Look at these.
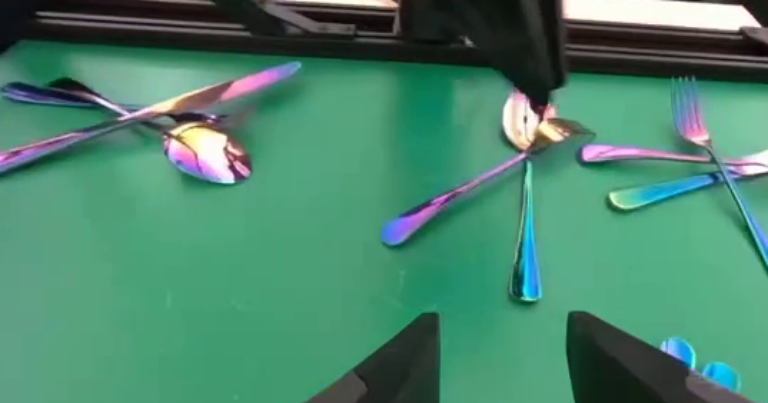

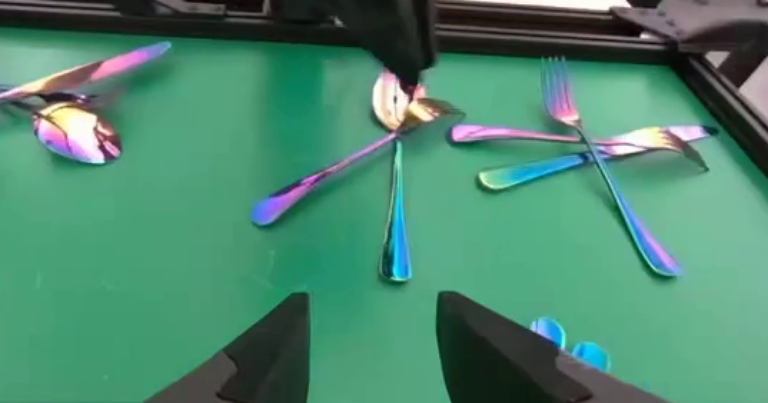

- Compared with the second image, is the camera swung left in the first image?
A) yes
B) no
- A
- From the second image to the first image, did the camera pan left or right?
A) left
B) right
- A
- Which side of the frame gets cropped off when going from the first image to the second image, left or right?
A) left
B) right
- A
